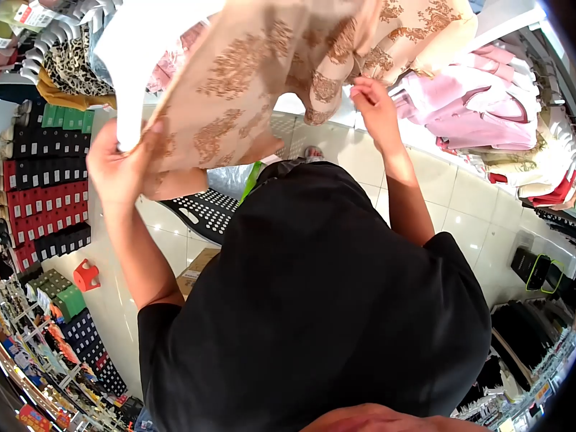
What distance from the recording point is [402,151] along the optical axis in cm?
32.3

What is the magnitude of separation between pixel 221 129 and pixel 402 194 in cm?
33.8

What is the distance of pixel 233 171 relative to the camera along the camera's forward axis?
123.7cm

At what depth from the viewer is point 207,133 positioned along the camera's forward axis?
32.6cm

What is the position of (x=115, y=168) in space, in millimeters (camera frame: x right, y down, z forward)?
(-177, -49, 174)

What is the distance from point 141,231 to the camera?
26.1 cm

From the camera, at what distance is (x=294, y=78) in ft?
1.515

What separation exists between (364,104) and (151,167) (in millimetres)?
335

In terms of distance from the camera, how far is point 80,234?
1.358 m

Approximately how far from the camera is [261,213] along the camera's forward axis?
0.296 m

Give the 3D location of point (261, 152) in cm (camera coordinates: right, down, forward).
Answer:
(-7.7, -18.6, 62.7)

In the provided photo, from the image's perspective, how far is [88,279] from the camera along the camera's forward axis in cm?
154.1

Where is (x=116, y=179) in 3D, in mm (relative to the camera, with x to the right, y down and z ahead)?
(-177, -38, 177)

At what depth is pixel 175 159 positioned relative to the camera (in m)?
0.273
